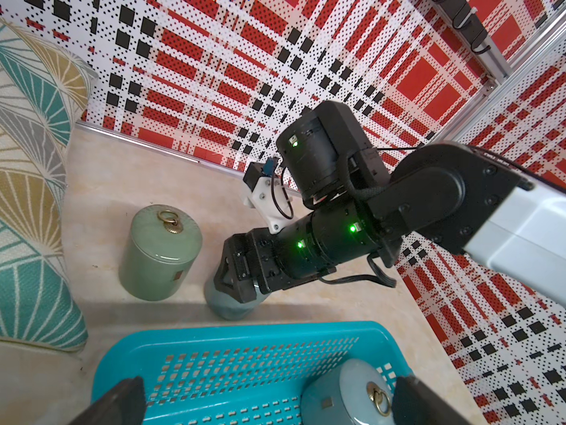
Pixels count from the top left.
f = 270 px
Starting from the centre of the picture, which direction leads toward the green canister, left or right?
left
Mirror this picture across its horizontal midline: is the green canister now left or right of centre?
left
